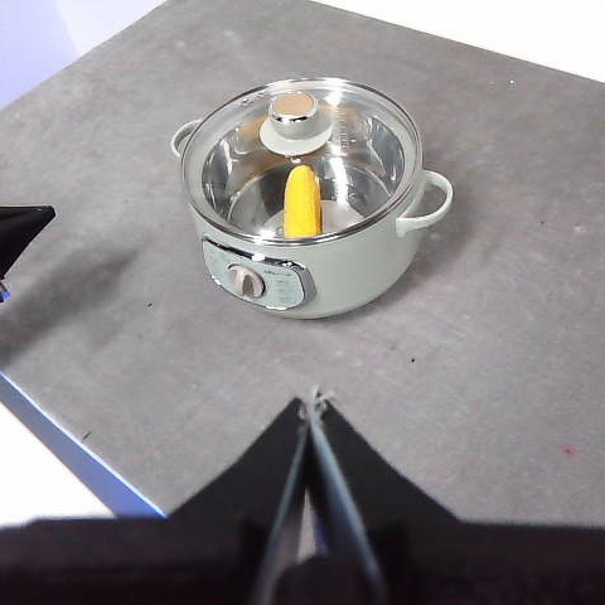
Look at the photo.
the large sage-green electric cooking pot measured width: 24.0 centimeters
foreground pick, the large sage-green electric cooking pot vs the small orange-yellow toy corn cob: The large sage-green electric cooking pot
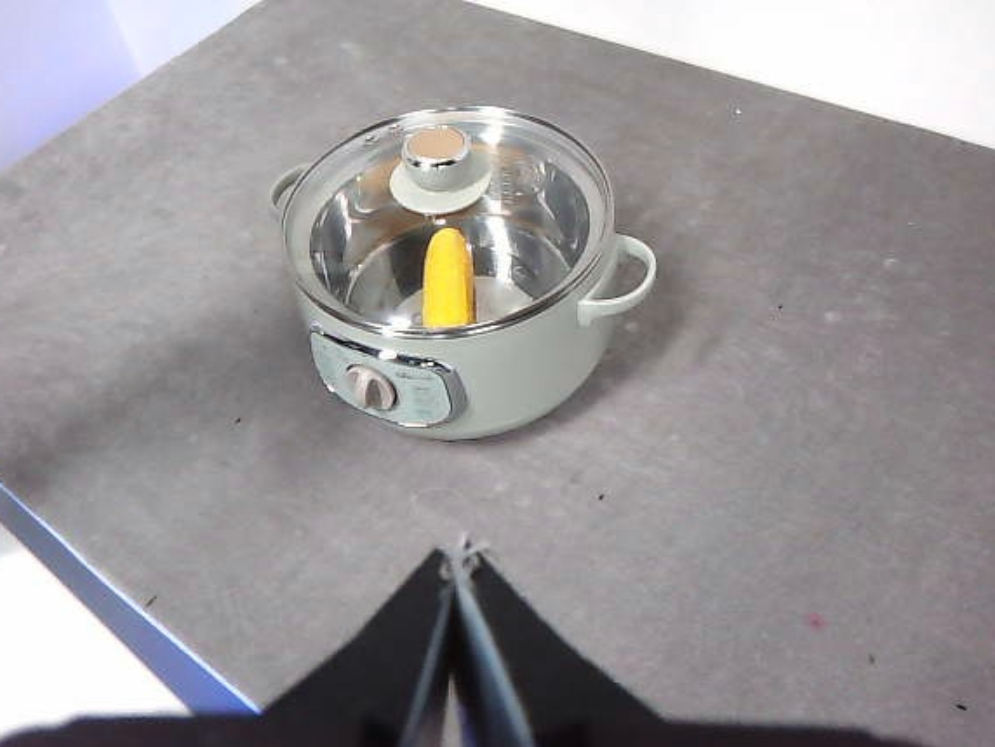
the pot measured width: 24.3 centimeters
